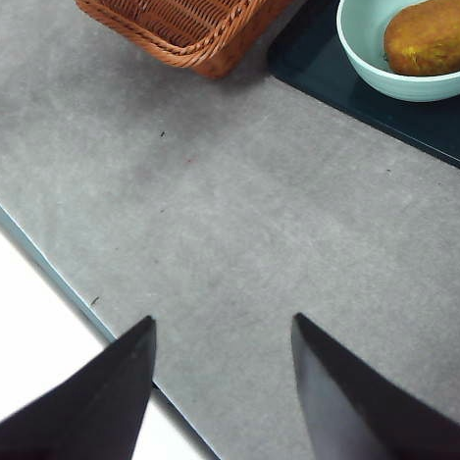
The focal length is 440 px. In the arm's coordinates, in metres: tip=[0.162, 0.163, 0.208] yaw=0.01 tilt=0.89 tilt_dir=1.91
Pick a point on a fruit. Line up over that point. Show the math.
Fruit: pixel (439, 33)
Going straight down, the gripper lands at: (328, 392)
Offset right in the image: about 0.099 m
Offset up in the image: about 0.209 m
Image right, in the arm's axes = (cos(yaw), sin(yaw)) = (cos(0.01), sin(0.01)) = (1.000, 0.010)
Image up, in the arm's axes = (-sin(yaw), cos(yaw)) = (-0.010, 1.000)
Move = offset right * image right + offset up * image up = 0.099 * (1.000, 0.010) + 0.209 * (-0.010, 1.000) = (0.097, 0.210) m
Target = tip + move = (0.162, 0.163) + (0.097, 0.210) = (0.259, 0.373) m
Distance to move = sqrt(0.097^2 + 0.210^2) = 0.231 m
Lined up before the move (within 0.02 m)? 0.231 >= 0.02, so no
